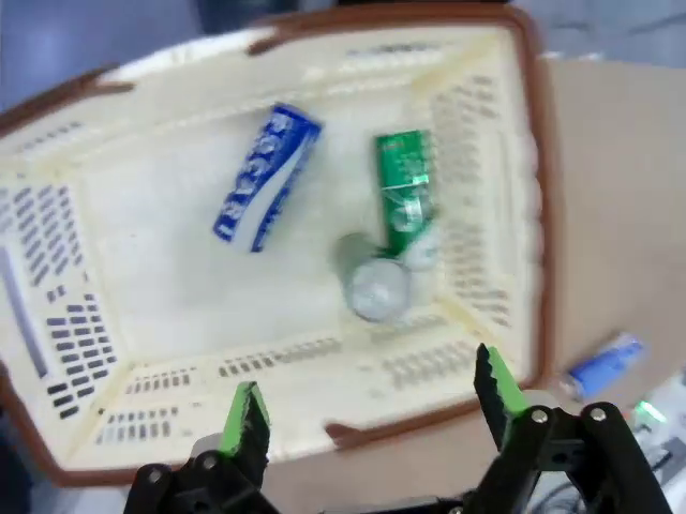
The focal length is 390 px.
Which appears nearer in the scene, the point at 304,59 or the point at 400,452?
the point at 304,59

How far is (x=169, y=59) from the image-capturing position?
162mm

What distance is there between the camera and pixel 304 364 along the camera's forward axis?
0.343 m

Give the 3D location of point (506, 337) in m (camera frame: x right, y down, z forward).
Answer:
(0.124, 0.056, 0.275)

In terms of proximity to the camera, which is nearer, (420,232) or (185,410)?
(185,410)

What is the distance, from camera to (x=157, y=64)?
162 mm

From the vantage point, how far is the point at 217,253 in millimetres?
381

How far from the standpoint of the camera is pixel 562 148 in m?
0.408

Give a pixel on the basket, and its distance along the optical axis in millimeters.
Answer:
(482,139), 253 millimeters

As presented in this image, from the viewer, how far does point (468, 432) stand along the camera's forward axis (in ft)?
1.594

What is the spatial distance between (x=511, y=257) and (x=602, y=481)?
0.642ft

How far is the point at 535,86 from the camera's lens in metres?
0.184

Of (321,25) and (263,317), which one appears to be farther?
(263,317)

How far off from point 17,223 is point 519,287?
383 millimetres

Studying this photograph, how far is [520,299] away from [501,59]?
0.156 m

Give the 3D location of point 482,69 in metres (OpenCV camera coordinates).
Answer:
(0.092, -0.129, 0.223)

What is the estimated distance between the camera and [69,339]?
0.284 metres

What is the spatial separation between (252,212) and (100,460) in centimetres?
24.1

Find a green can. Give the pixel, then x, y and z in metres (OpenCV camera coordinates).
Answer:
[400, 183], at (0.051, -0.072, 0.341)

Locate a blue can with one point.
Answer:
(266, 178)
